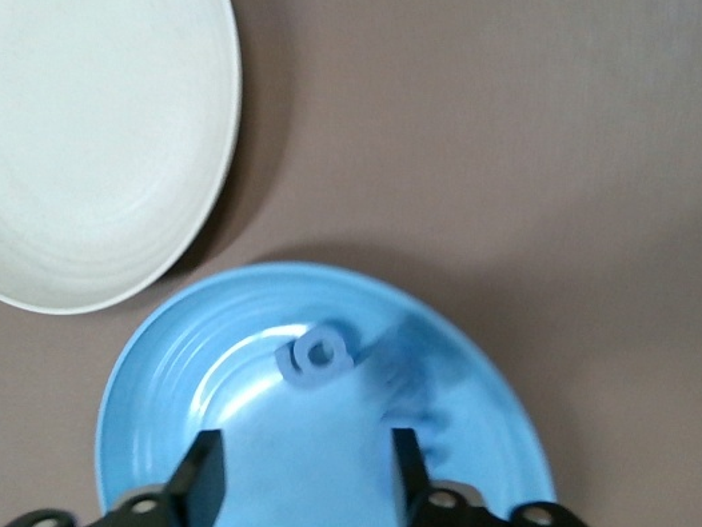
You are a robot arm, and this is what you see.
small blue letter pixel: (315, 356)
